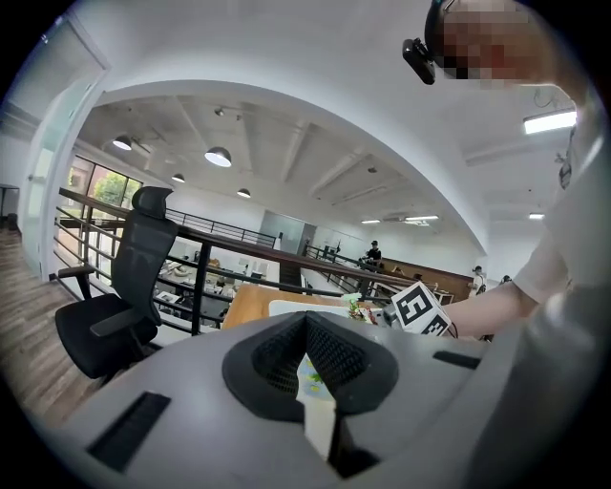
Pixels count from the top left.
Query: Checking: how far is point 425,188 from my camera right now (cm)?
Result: 112.4 cm
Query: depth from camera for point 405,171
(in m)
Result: 1.035 m
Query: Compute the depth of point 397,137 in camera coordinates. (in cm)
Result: 91.5 cm
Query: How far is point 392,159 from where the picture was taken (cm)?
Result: 96.4 cm
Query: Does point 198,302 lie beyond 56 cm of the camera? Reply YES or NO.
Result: YES
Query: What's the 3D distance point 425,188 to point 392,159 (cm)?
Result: 51.9 cm
